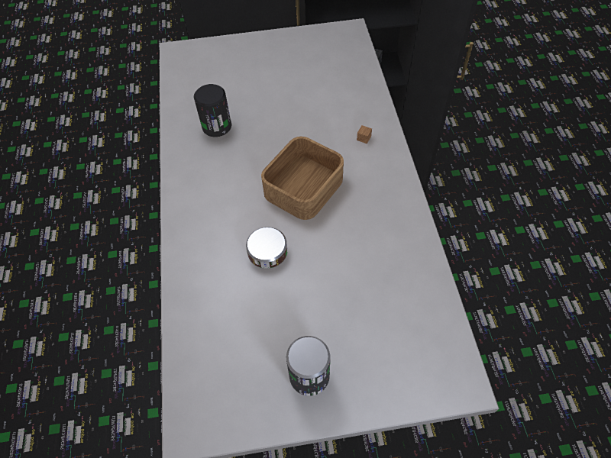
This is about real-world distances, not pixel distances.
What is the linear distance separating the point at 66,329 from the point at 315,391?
4.835 feet

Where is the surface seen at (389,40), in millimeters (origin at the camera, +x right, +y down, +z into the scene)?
(374, -842, 2370)

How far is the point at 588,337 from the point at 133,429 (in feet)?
5.556

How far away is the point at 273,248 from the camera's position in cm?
108.8

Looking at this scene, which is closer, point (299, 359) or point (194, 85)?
point (299, 359)

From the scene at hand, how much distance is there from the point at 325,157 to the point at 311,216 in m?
0.149

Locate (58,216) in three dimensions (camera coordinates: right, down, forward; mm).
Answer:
(-1097, -56, 2355)

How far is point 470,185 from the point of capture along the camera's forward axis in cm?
238.8

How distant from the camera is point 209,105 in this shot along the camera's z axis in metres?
1.216

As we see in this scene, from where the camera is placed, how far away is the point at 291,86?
139.7 centimetres

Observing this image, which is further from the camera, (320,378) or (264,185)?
(264,185)

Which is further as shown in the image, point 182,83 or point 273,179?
point 182,83

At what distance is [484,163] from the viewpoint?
96.55 inches

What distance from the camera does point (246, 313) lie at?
1.049 m

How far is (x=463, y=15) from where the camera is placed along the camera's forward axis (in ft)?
5.145

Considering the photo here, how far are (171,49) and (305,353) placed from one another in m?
1.006

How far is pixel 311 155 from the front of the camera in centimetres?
124.2
